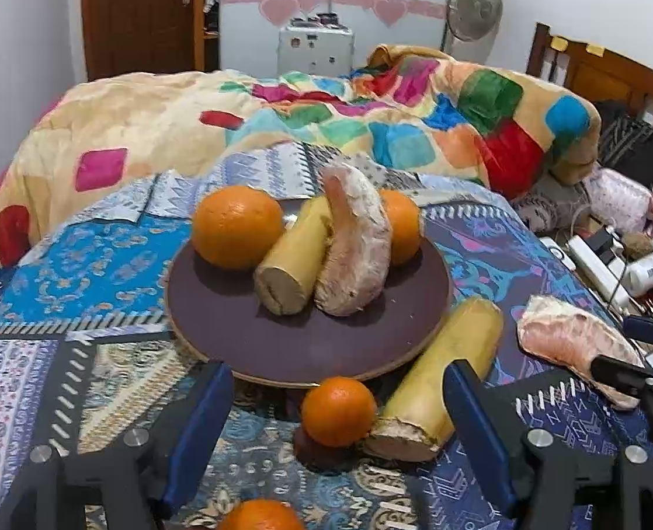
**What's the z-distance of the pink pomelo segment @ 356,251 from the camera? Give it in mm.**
It's about 212 millimetres away.

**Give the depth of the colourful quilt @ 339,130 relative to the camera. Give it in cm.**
The colourful quilt @ 339,130 sits about 59.0 centimetres away.

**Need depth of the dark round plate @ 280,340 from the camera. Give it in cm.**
21.0 centimetres or so.

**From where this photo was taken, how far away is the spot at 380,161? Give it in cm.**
Maybe 57.0 centimetres.

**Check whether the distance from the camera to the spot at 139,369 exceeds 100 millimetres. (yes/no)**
Yes.

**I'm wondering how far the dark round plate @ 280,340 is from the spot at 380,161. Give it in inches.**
Somewhere around 17.1 inches.

